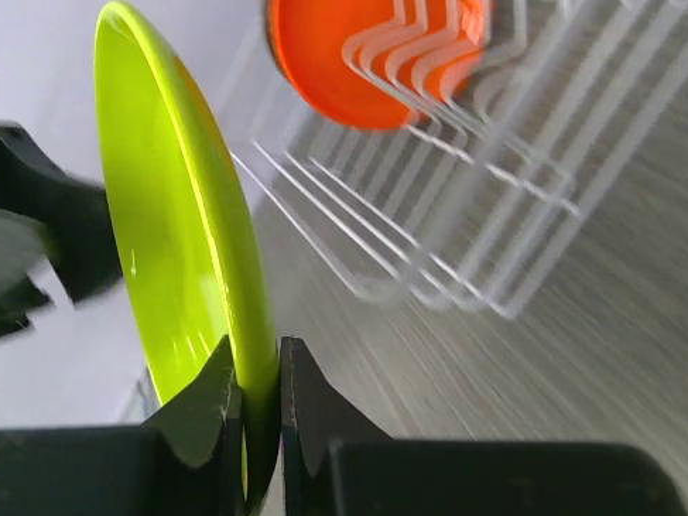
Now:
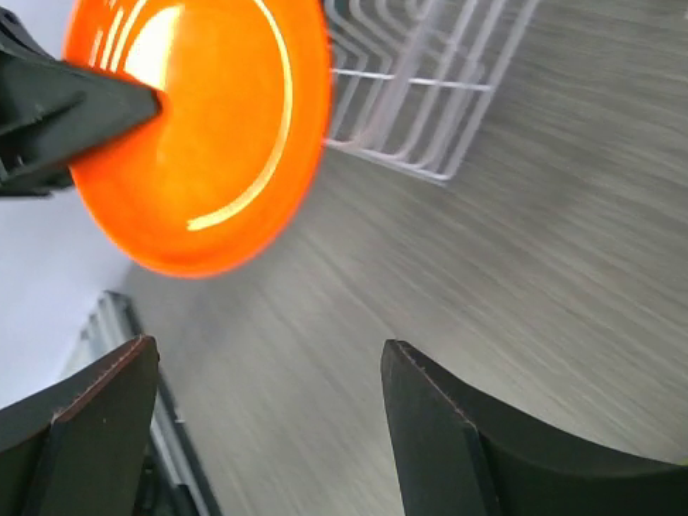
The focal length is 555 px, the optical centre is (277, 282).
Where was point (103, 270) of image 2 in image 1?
hidden
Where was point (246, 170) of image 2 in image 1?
hidden
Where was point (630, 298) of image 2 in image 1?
out of view
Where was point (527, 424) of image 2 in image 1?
on the gripper
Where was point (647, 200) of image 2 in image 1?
out of view
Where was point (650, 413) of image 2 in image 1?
out of view
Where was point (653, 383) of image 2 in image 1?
out of view
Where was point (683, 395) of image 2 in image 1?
out of view
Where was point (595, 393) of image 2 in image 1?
out of view
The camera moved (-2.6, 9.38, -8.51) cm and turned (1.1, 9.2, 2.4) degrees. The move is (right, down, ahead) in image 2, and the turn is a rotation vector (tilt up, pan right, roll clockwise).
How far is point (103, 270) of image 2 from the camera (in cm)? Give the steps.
Same point in image 1: hidden, so can't triangulate
Estimated depth: about 77.0 cm
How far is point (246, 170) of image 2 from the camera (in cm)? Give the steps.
Same point in image 1: hidden, so can't triangulate
Estimated depth: about 23.8 cm
